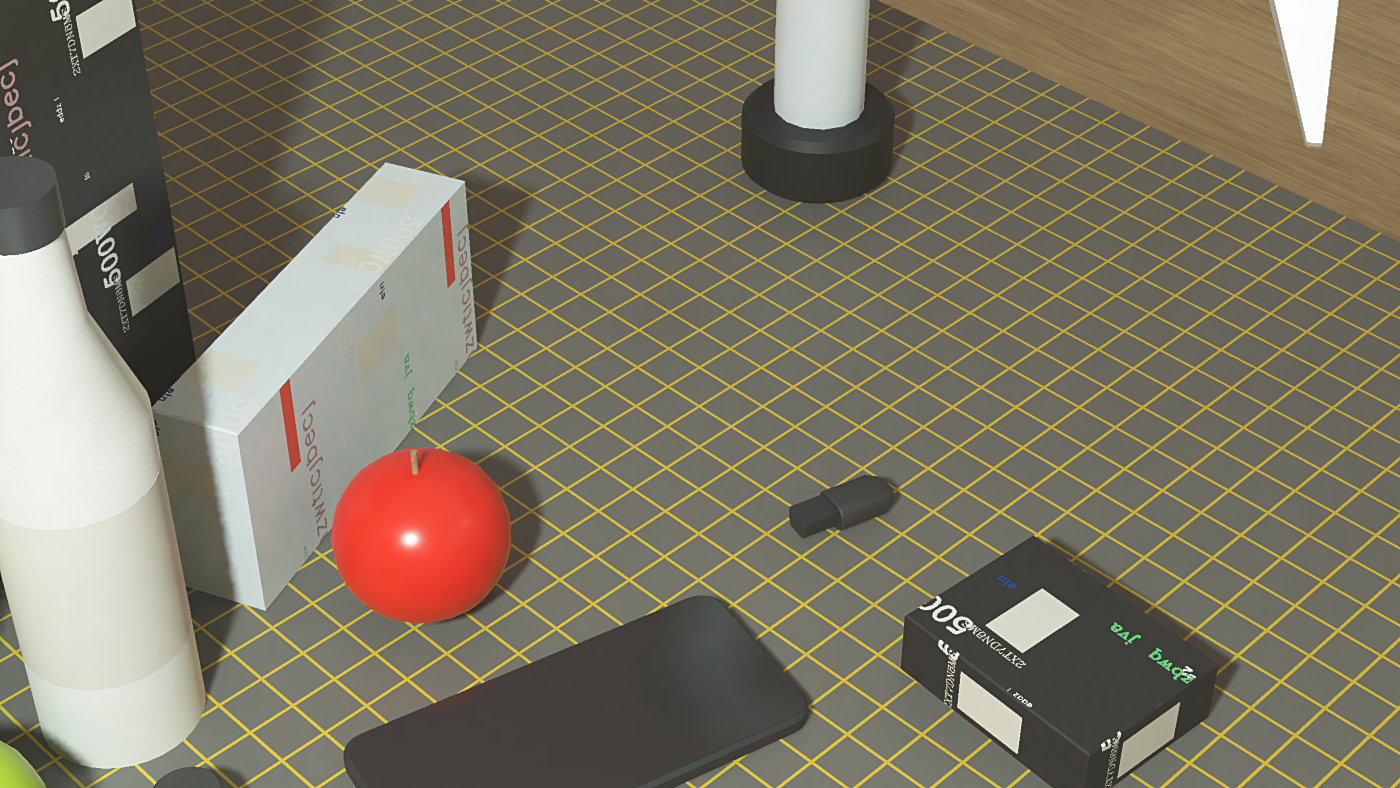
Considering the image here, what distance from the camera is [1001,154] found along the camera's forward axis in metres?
1.141

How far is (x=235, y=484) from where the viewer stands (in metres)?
0.846

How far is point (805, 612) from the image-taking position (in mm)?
885

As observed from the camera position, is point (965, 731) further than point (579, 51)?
No

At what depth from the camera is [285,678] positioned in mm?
856

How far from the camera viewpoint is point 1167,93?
9.717 feet

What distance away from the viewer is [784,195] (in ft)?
3.622

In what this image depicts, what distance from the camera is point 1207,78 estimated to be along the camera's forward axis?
299.2cm

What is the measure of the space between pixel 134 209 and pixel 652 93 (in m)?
0.363

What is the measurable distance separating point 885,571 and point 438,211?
23.6 centimetres

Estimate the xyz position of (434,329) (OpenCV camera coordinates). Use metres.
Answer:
(-0.112, -0.027, 0.968)

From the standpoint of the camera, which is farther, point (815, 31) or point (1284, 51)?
point (815, 31)

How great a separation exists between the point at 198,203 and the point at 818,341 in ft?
1.035

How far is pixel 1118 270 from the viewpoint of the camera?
1063 mm

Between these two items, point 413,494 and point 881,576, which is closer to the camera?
point 413,494

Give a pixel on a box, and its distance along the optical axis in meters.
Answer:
[1057, 668], 0.821 meters

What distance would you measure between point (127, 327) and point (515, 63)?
358mm

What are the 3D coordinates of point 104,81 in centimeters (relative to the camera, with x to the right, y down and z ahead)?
(-22.2, -11.7, 85.4)

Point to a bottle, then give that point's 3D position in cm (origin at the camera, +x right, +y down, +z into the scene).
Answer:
[84, 507], at (-20.1, 3.7, 74.7)
